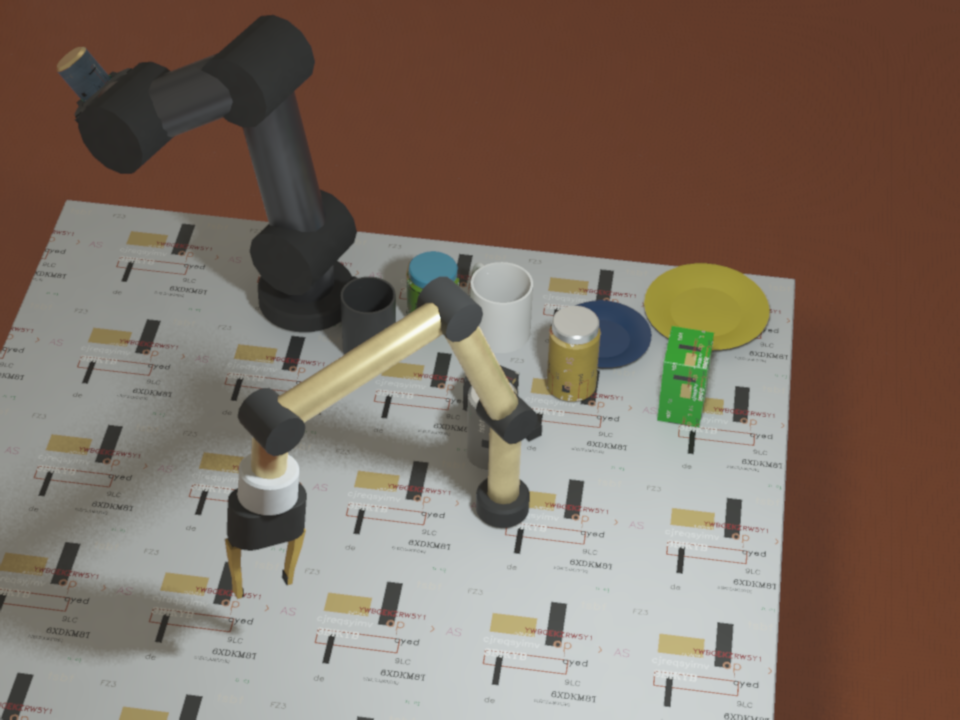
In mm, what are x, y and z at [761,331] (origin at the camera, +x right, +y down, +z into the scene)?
(408, -41, 3046)

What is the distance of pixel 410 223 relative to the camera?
443.5 centimetres

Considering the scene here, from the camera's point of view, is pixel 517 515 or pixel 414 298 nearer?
pixel 517 515

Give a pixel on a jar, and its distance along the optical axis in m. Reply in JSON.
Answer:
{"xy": [573, 353], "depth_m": 2.886}

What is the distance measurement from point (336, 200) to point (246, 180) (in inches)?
61.24

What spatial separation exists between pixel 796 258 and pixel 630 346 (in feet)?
4.702

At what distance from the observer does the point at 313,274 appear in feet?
9.703

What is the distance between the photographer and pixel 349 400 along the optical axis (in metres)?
2.953

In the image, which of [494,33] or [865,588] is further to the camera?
[494,33]

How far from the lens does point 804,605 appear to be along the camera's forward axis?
3729 mm

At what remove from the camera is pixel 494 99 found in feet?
15.555

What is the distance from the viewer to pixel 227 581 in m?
2.718

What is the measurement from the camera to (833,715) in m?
3.562

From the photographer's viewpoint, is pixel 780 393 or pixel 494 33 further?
pixel 494 33

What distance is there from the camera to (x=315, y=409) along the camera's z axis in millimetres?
2409

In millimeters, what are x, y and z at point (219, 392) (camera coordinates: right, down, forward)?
(-367, 46, 2959)

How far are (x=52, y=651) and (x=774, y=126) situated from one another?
2541 millimetres

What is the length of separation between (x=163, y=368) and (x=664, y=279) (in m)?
0.749
